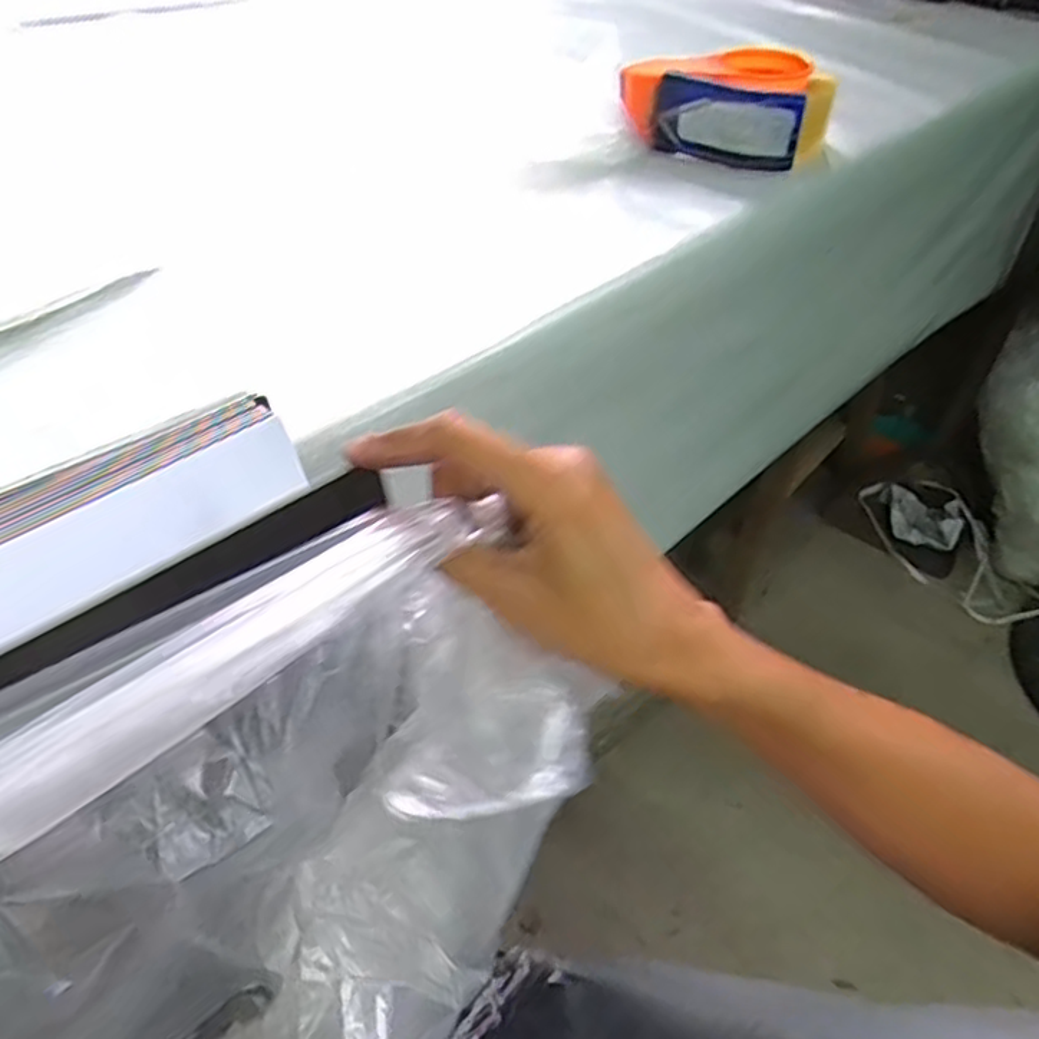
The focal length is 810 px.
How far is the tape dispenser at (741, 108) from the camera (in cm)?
66.5
